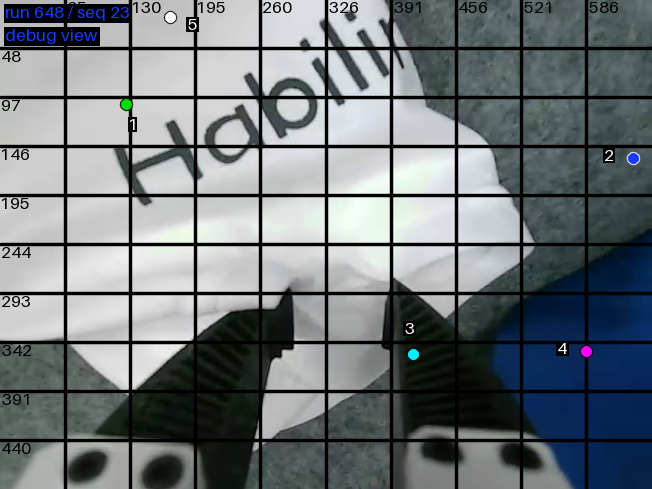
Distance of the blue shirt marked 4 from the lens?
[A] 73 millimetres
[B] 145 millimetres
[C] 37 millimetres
B
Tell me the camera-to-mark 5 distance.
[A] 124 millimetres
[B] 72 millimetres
A
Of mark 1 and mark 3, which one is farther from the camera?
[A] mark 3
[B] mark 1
B
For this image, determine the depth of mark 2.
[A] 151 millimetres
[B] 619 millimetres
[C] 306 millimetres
A
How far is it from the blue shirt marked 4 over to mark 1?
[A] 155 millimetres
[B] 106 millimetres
A
